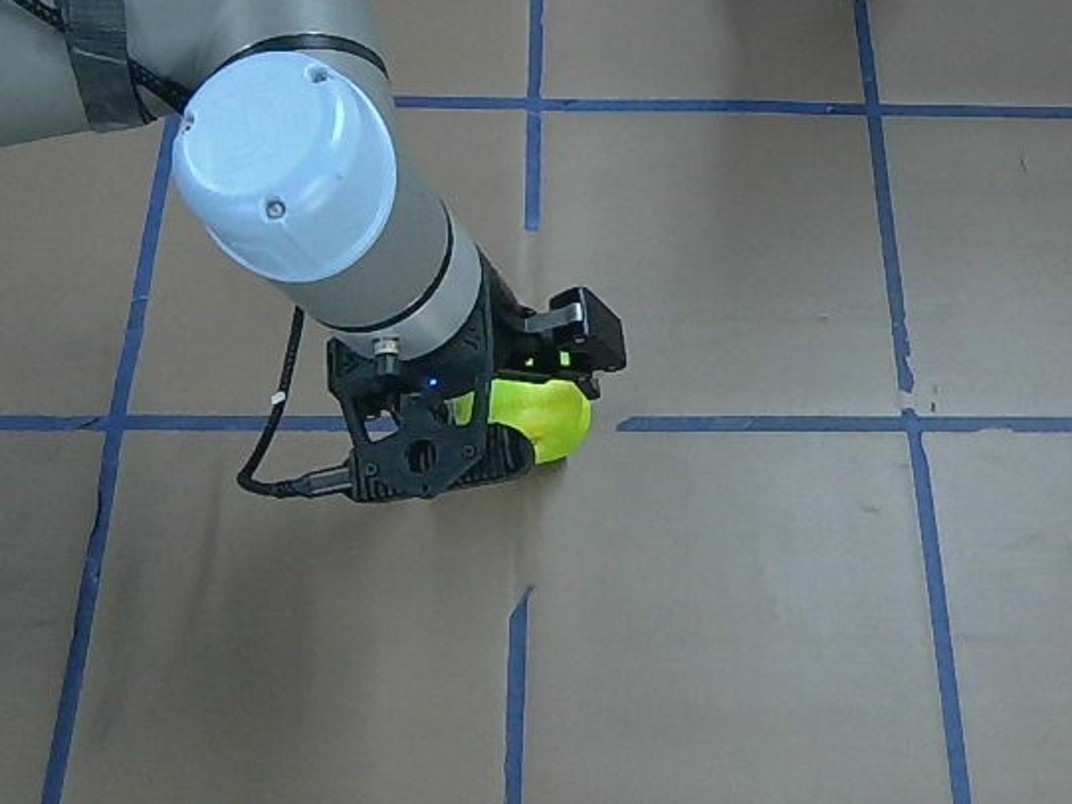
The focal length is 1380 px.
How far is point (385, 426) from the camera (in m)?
0.84
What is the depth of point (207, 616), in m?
0.79
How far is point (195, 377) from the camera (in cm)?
86.3
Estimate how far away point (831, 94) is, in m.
0.99
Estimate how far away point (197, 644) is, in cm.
77.7
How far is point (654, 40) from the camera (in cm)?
100.0
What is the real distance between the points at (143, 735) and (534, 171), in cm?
41.7
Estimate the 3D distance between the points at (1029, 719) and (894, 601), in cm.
9.6
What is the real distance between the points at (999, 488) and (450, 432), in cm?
39.0
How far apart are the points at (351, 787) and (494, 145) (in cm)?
41.5
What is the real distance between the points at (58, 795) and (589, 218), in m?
0.46
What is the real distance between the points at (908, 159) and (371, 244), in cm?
52.1
